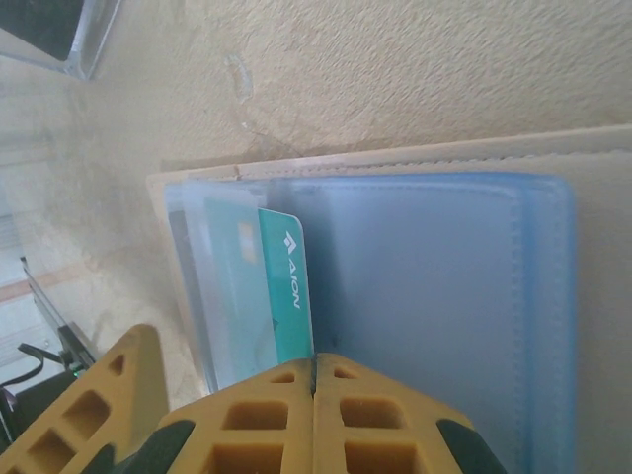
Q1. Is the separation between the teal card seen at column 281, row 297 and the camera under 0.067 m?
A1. no

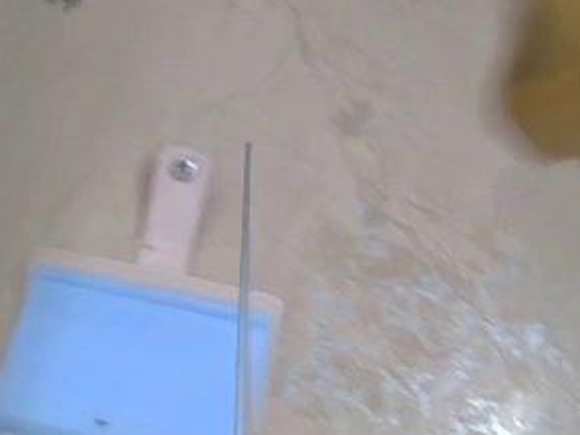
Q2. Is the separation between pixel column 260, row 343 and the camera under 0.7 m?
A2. yes

